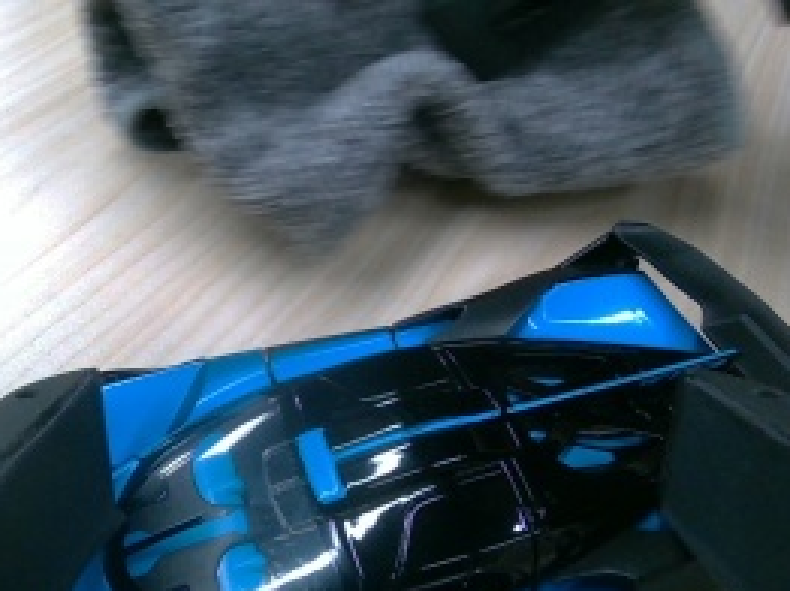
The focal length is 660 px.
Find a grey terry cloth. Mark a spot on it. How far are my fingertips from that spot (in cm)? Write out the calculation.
Where the fingertips would meet: pixel (378, 405), depth: about 11.4 cm
Grey terry cloth: pixel (315, 97), depth: about 15.6 cm
Forward = object depth - fingertip depth = 15.6 - 11.4 = 4.2 cm
Right of the fingertips: about -1.1 cm
Down from the fingertips: about -7.0 cm
Distance = sqrt(forward^2 + right^2 + down^2) = sqrt(4.2^2 + (-1.1)^2 + (-7.0)^2) = 8.2 cm
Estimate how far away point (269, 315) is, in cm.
15.6
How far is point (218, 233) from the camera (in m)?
0.173
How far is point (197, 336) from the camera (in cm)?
15.1
